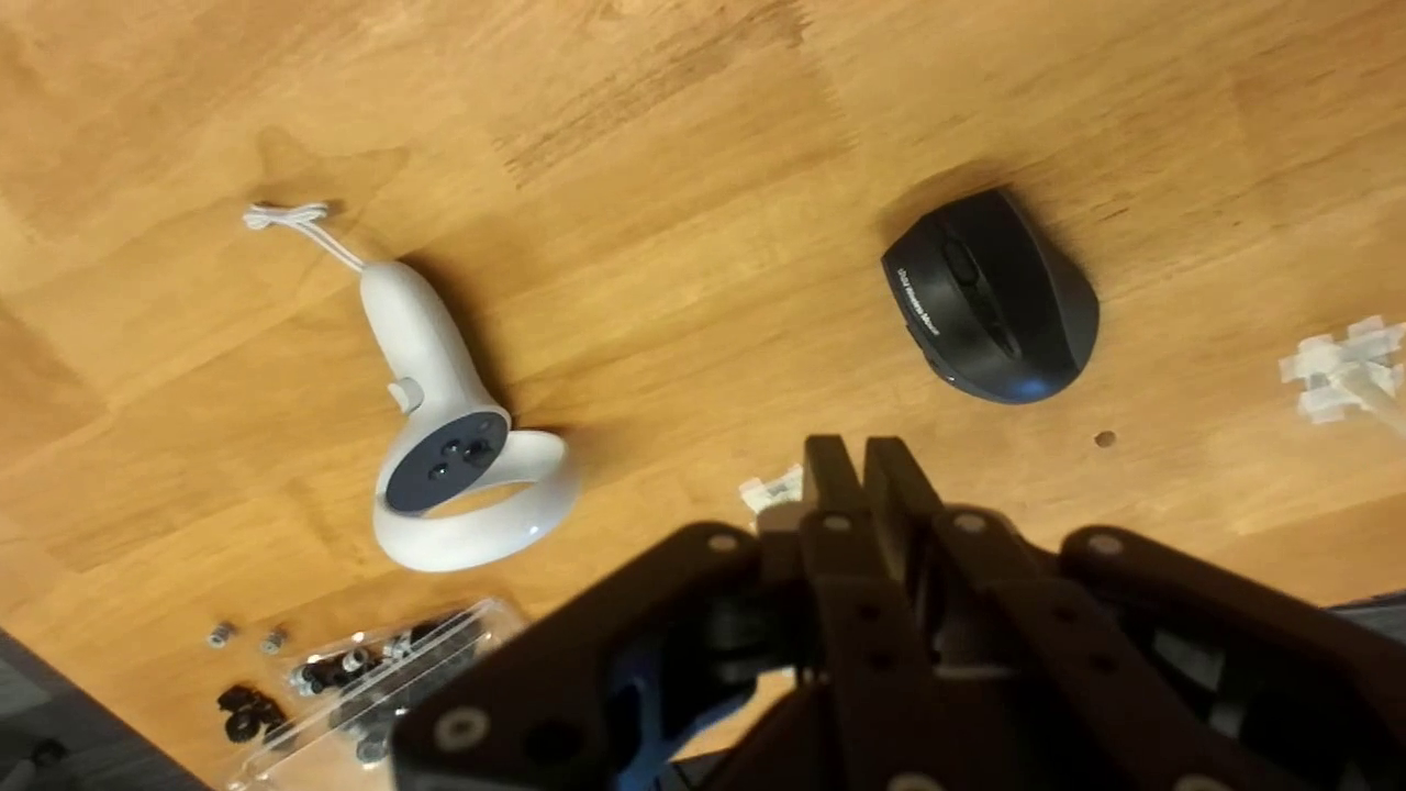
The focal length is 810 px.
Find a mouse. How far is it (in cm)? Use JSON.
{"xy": [990, 297], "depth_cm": 31.5}
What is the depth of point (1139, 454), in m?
0.38
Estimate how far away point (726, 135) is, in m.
0.32
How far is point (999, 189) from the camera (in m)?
0.32
